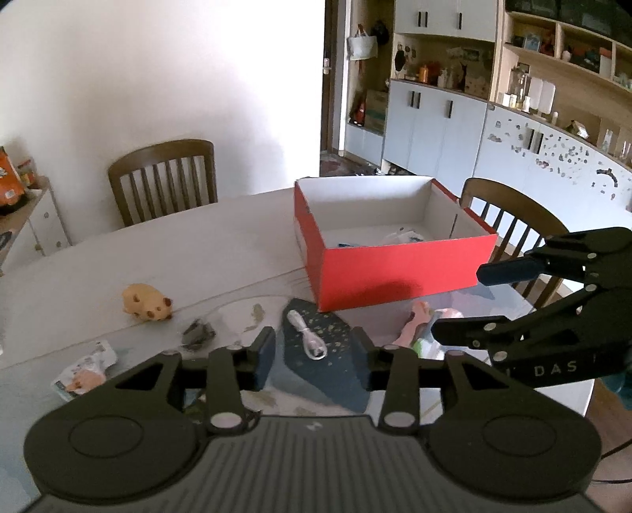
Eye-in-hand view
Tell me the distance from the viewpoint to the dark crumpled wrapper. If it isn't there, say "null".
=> Close to 333 mm.
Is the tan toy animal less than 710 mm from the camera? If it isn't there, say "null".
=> Yes
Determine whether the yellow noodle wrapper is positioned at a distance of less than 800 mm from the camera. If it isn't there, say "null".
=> null
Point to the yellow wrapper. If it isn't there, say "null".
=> null
